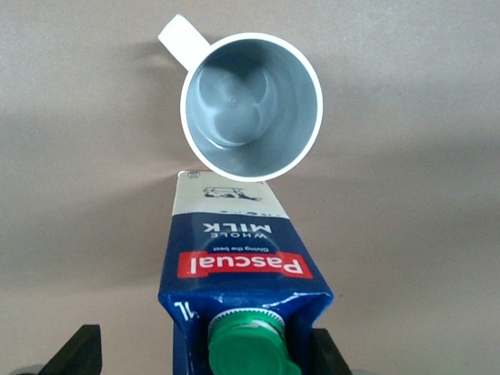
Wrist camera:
<question>Fingertips to the milk located at column 239, row 311: how far? Use a full sentence.</question>
<answer>The separation between the fingertips and the milk located at column 239, row 311 measures 0.043 m.</answer>
